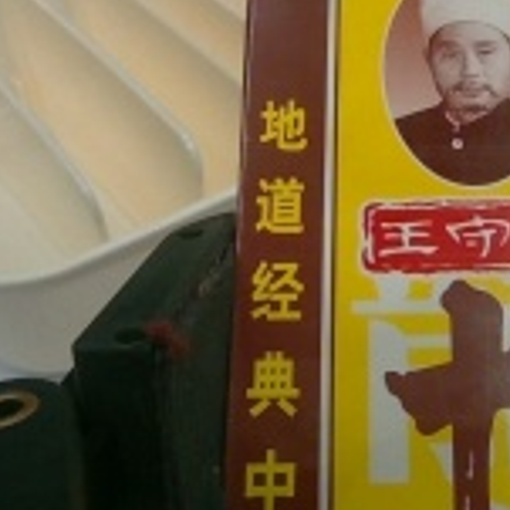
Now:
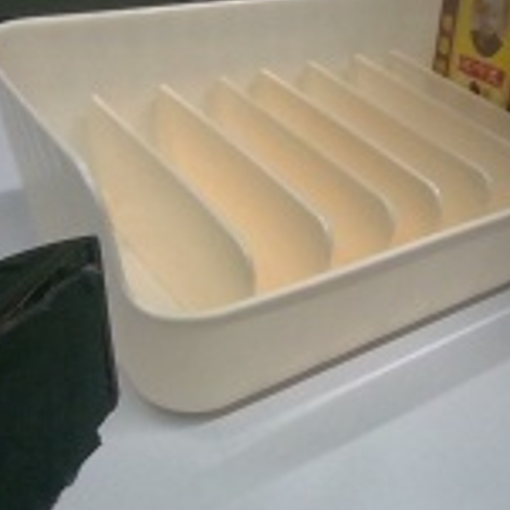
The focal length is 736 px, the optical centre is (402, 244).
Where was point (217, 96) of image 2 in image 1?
out of view
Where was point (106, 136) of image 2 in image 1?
out of view
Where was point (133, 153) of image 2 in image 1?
out of view
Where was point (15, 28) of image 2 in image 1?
out of view
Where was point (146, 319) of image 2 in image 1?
out of view
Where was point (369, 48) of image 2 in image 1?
out of view
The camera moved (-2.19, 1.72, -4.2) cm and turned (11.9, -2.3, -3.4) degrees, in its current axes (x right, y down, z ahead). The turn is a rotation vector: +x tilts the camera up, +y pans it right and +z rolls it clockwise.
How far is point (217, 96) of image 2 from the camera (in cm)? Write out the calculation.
Same point in image 1: out of view, so can't triangulate
Depth by eye ≈ 32.0 cm
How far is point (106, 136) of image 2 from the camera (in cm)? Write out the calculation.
Same point in image 1: out of view, so can't triangulate
Depth by eye ≈ 28.4 cm
